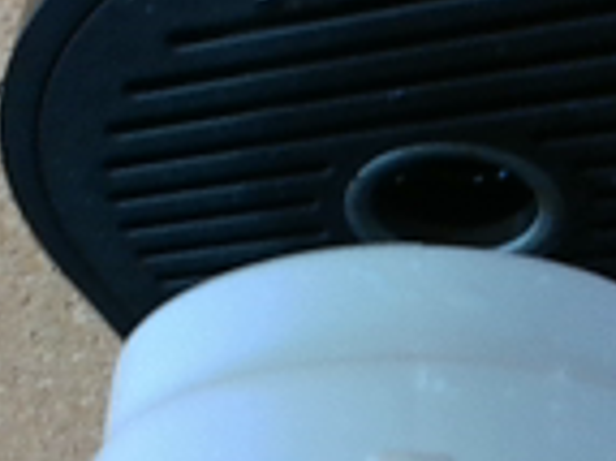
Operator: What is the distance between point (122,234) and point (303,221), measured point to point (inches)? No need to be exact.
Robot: 1 in
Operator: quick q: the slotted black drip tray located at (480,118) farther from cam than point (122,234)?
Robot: no
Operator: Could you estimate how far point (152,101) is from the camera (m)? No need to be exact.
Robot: 0.16 m
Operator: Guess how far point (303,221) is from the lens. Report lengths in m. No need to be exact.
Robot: 0.18 m
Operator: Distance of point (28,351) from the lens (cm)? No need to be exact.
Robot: 28 cm
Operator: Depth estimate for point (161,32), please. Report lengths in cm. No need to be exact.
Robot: 15 cm
